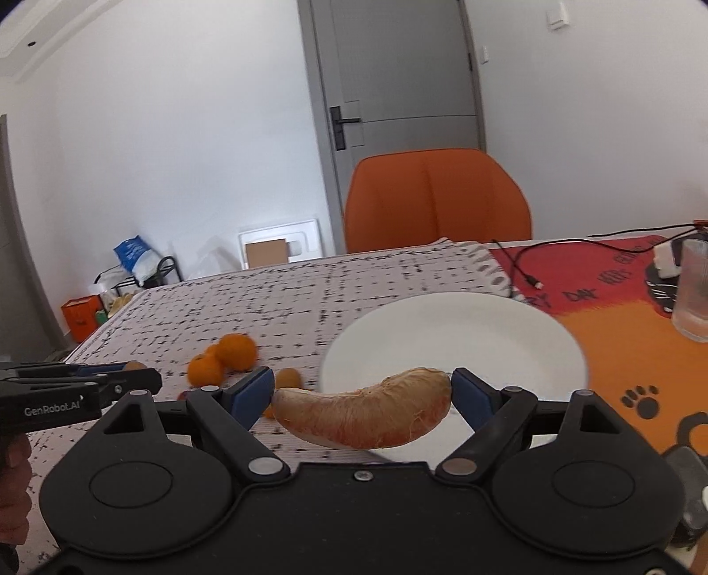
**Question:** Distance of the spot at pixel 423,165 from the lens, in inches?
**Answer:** 31.8 in.

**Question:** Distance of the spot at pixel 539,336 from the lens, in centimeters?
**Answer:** 25.5 cm.

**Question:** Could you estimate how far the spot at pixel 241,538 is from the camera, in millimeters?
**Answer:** 37 mm.

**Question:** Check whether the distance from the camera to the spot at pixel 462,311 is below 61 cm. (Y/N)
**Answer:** Y.

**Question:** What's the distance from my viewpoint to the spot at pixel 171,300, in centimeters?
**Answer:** 51.7 cm.

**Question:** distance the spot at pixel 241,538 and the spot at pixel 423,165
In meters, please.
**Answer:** 0.870 m.

